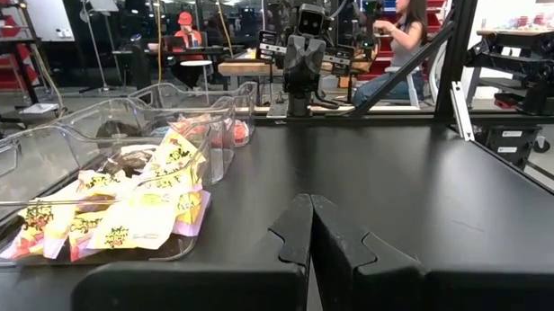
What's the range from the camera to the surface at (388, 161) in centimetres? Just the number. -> 45.3
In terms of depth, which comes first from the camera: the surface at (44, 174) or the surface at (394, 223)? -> surface at (394, 223)
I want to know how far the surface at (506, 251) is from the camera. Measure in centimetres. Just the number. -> 27.2
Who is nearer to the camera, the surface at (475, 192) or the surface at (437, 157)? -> surface at (475, 192)
